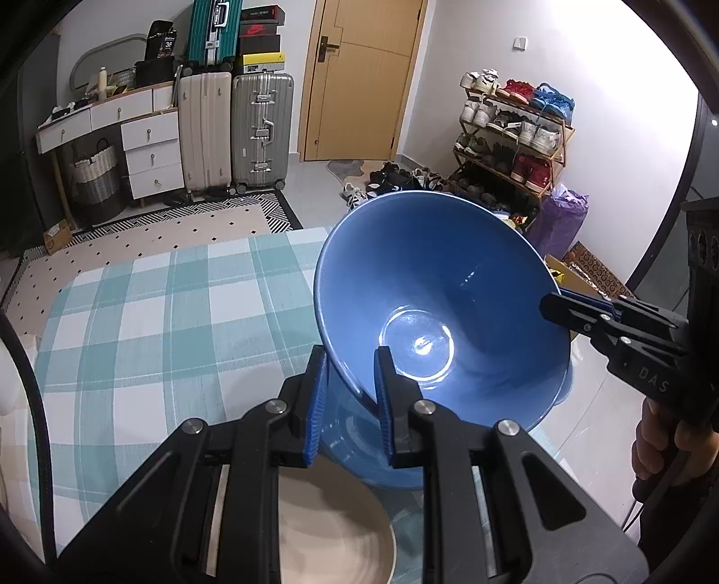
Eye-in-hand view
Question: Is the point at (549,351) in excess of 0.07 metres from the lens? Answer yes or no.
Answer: Yes

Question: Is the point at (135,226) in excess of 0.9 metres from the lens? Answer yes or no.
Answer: Yes

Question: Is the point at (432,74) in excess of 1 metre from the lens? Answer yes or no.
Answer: Yes

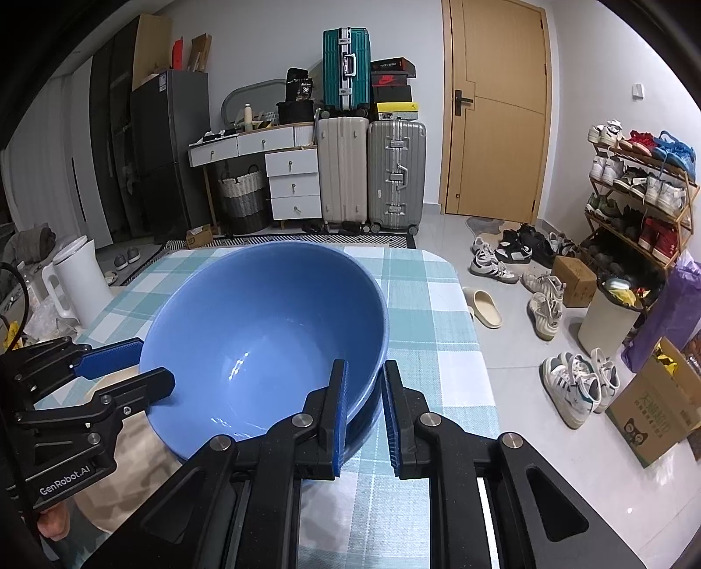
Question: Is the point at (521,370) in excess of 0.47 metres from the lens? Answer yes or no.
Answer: Yes

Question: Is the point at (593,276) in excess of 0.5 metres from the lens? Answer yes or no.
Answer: Yes

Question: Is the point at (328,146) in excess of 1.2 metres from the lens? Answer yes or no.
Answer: Yes

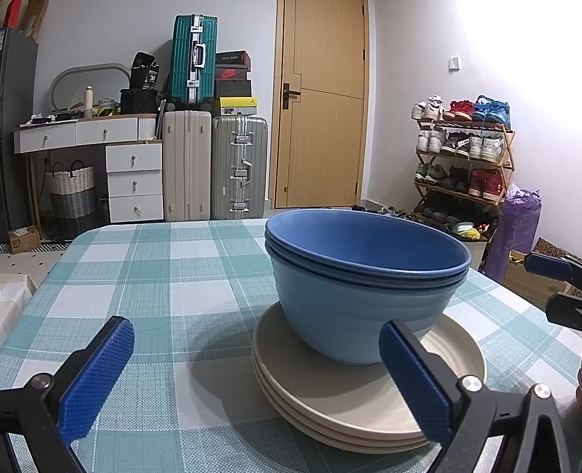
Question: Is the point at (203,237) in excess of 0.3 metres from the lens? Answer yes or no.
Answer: Yes

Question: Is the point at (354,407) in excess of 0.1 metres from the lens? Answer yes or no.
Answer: Yes

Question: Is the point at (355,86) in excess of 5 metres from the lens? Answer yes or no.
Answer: No

